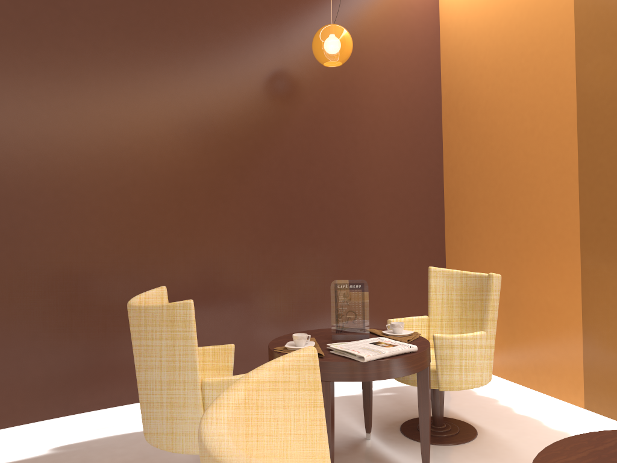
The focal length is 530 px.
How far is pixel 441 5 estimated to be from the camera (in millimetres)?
4831

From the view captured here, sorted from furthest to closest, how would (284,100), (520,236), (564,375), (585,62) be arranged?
(284,100)
(520,236)
(564,375)
(585,62)

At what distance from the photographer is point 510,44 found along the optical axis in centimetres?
400

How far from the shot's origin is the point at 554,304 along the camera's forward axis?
12.0 ft

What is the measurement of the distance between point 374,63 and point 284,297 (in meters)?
2.16

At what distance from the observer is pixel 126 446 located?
3.27 metres

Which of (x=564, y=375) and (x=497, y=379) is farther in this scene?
(x=497, y=379)

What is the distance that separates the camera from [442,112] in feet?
16.0

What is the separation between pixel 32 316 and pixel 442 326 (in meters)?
2.72

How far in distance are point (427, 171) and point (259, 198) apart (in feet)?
5.23

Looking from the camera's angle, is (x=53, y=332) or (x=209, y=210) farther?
(x=209, y=210)

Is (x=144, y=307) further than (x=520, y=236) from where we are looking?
No

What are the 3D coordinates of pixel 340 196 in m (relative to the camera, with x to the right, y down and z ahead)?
(0.27, -0.29, 4.51)

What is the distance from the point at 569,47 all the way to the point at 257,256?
2630mm

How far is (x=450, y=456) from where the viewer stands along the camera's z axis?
301 cm

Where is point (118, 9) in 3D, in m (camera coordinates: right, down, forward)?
(-1.34, -1.56, 3.77)

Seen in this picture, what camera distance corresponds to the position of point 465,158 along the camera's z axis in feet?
14.9

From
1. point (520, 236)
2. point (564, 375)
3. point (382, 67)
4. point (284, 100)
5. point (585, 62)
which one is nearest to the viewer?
point (585, 62)

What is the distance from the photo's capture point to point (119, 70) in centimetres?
376

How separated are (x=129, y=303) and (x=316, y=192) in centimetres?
227

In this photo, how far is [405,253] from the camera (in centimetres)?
473

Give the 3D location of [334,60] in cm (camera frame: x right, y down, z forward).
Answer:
(18, -122, 382)

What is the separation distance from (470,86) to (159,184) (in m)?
2.66
